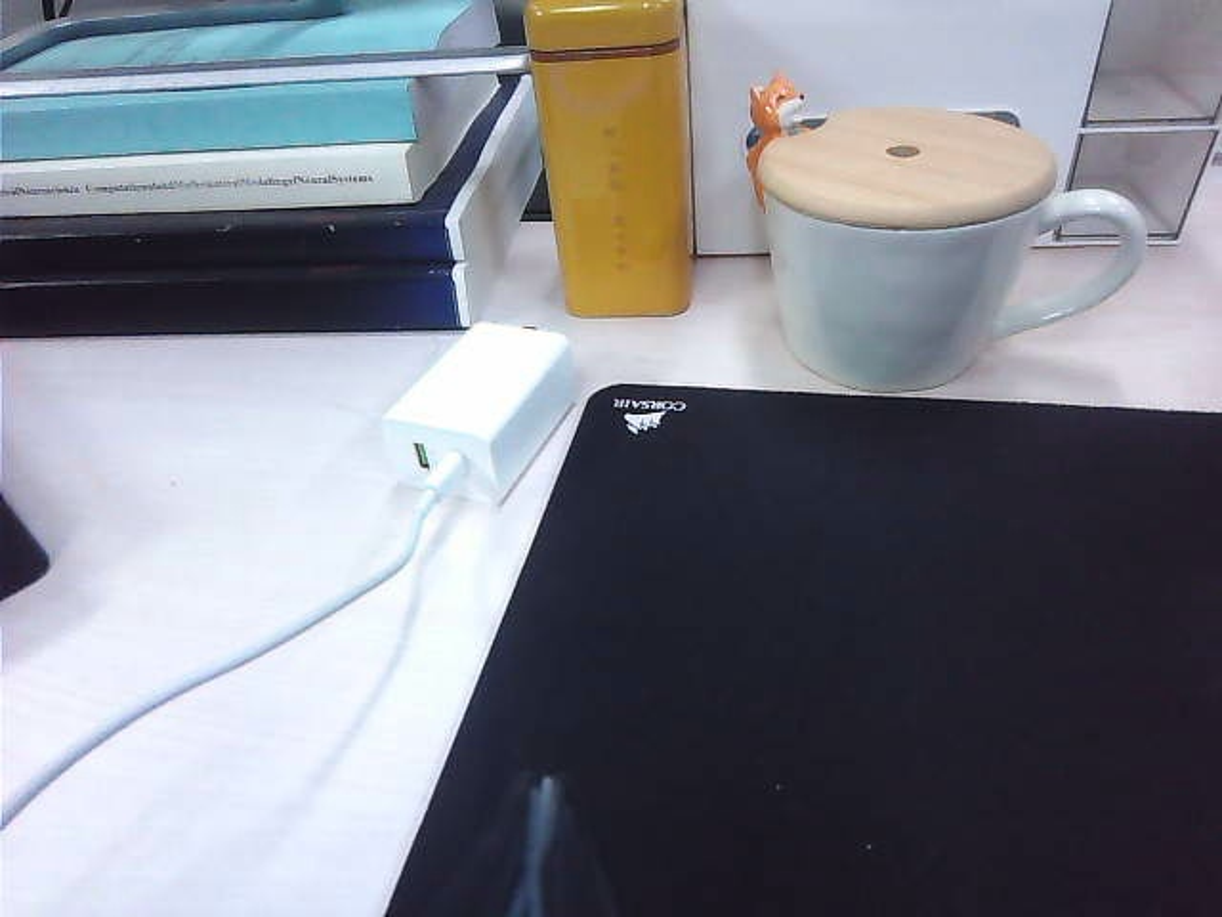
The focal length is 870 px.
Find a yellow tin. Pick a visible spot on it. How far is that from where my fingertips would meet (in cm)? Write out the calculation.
Where the fingertips would meet: pixel (541, 793), depth ≈ 9.6 cm
Yellow tin: pixel (608, 155), depth ≈ 35.8 cm
Forward = object depth - fingertip depth = 35.8 - 9.6 = 26.2 cm
Right of the fingertips ≈ 0.3 cm
Down from the fingertips ≈ -16.1 cm
Straight-line distance = √(forward² + right² + down²) = √(26.2² + 0.3² + (-16.1)²) = 30.8 cm
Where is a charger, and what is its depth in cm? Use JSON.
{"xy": [482, 405], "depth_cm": 30.8}
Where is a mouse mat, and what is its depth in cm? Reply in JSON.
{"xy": [860, 652], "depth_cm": 24.0}
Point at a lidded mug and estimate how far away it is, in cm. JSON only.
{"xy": [911, 247], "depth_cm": 29.3}
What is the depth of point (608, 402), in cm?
34.6
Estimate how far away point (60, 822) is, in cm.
22.1
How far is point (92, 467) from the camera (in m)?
0.341
